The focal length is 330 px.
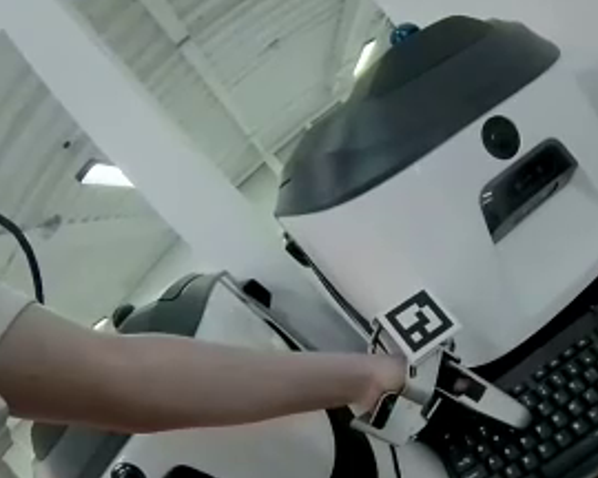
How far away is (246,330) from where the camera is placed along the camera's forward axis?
57.1 cm

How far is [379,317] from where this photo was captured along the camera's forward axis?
0.33 meters

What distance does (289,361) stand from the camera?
0.32 m

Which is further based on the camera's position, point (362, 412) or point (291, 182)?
point (291, 182)

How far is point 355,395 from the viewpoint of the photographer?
0.31 meters

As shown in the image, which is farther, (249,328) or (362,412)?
(249,328)

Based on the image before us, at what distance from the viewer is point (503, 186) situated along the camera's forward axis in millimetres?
368

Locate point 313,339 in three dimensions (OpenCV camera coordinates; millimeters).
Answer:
(37, 318, 1065)

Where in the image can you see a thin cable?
(397,470)

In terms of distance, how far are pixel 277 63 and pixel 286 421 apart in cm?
377.3

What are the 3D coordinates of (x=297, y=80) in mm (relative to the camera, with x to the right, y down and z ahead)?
(-76, -1869, 4182)

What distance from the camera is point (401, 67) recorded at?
1.285 ft

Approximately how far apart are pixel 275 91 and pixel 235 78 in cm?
76.1

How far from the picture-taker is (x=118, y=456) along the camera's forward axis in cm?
40.0

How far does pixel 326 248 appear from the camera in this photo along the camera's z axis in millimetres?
494

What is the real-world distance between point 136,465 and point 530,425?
19.85 inches

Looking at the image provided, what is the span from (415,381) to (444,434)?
0.269 ft

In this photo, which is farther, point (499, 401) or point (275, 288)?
point (275, 288)
